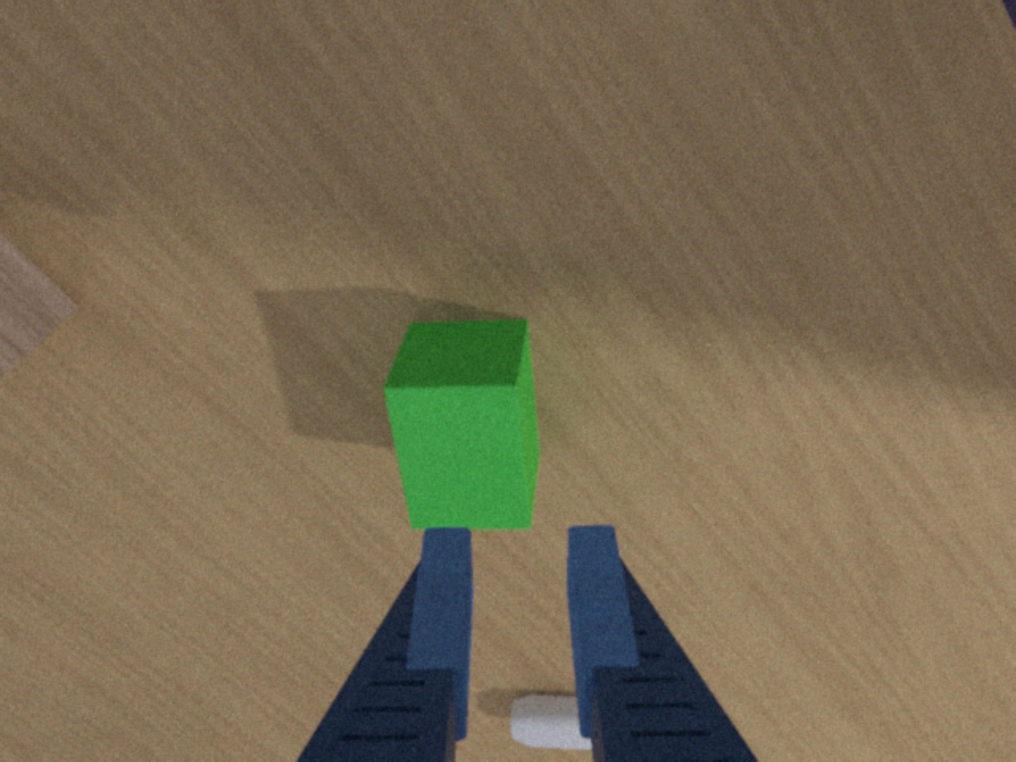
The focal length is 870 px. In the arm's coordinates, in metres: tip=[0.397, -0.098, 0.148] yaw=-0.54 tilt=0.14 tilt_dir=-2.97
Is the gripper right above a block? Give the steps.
Block: pixel (465, 424)
Spot straight below the gripper: (553, 298)
Offset right in the image ≈ -0.019 m
Offset up in the image ≈ -0.017 m
Image right, in the arm's axes = (cos(yaw), sin(yaw)) = (cos(-0.54), sin(-0.54)) = (0.858, -0.514)
Image up, in the arm's axes = (-sin(yaw), cos(yaw)) = (0.514, 0.858)
Move = offset right × image right + offset up × image up = -0.019 × (0.858, -0.514) + (-0.017) × (0.514, 0.858) = (-0.025, -0.005) m
New position = tip + move = (0.397, -0.098) + (-0.025, -0.005) = (0.372, -0.103) m
Length of the move = √((-0.025)² + (-0.005)²) = 0.025 m
Lined up (within 0.02 m)? 0.025 ≥ 0.02, so no
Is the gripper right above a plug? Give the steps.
Plug: pixel (546, 723)
Spot straight below the gripper: (553, 298)
Offset right in the image ≈ 0.000 m
Offset up in the image ≈ -0.154 m
Image right, in the arm's axes = (cos(yaw), sin(yaw)) = (cos(-0.54), sin(-0.54)) = (0.858, -0.514)
Image up, in the arm's axes = (-sin(yaw), cos(yaw)) = (0.514, 0.858)
Move = offset right × image right + offset up × image up = 0.000 × (0.858, -0.514) + (-0.154) × (0.514, 0.858) = (-0.079, -0.132) m
New position = tip + move = (0.397, -0.098) + (-0.079, -0.132) = (0.318, -0.230) m
Length of the move = √((-0.079)² + (-0.132)²) = 0.154 m
Lined up (within 0.02 m)? 0.154 ≥ 0.02, so no
